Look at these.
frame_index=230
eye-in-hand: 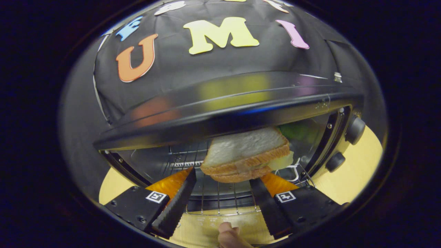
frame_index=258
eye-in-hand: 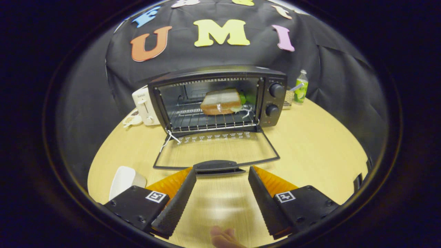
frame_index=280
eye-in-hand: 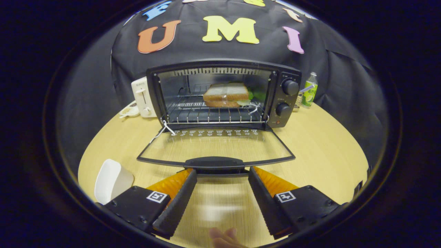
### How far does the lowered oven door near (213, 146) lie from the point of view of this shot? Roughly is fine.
23 centimetres

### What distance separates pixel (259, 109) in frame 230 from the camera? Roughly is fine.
5 centimetres

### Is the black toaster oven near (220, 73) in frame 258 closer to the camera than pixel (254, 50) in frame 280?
yes

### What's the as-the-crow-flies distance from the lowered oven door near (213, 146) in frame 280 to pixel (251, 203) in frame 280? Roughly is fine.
15 centimetres

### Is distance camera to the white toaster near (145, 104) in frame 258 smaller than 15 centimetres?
no

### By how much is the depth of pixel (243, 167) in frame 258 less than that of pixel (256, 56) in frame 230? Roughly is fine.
17 centimetres

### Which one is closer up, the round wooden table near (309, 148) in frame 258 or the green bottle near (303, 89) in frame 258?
the round wooden table

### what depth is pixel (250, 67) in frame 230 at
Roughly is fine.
42 centimetres

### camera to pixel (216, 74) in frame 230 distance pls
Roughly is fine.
42 centimetres

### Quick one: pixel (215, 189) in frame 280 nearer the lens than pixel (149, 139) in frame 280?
yes

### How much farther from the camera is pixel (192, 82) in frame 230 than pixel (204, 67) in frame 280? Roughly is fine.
26 centimetres

